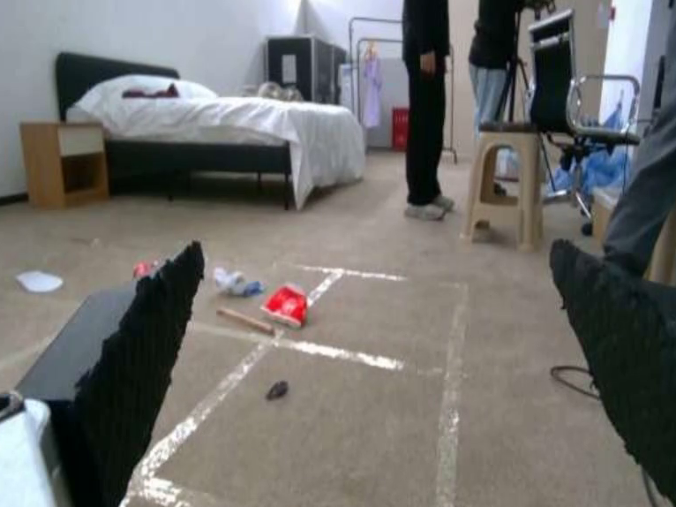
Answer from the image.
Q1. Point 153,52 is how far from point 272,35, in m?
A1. 2.567 m

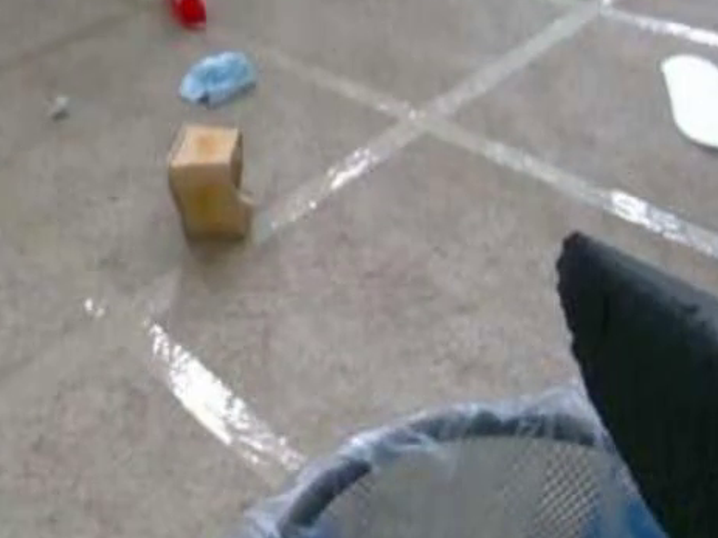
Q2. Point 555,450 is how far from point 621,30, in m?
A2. 1.256 m

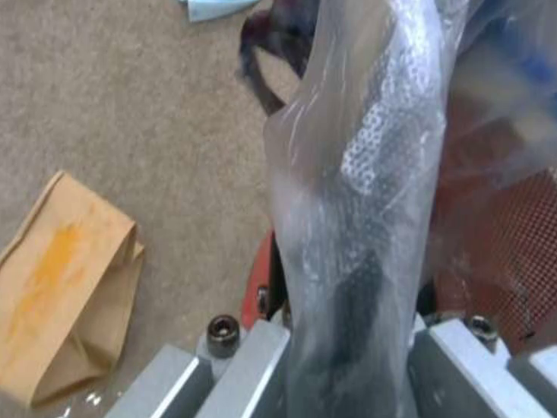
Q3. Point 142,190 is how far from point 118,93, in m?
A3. 0.099 m

